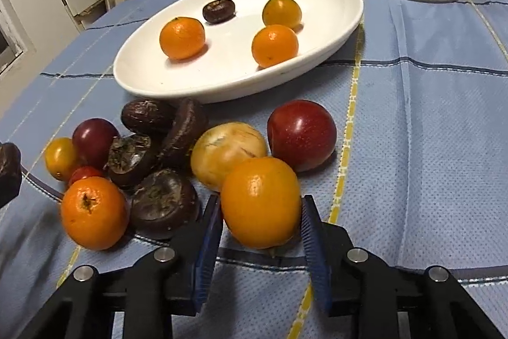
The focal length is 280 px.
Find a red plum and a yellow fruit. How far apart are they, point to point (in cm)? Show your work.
Red plum: at (302, 134), depth ≈ 13.4 cm
Yellow fruit: at (228, 152), depth ≈ 13.8 cm
Difference across the image ≈ 3.8 cm
Depth difference = 13.8 - 13.4 = 0.4 cm
Straight-line distance = sqrt(difference across the image^2 + depth difference^2) = sqrt(3.8^2 + 0.4^2) = 3.8 cm
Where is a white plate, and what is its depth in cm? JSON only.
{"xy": [230, 45], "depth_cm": 26.5}
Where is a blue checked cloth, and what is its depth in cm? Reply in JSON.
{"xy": [462, 142], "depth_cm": 13.9}
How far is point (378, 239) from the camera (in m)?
0.117
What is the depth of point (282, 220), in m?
0.106
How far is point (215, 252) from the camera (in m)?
0.097
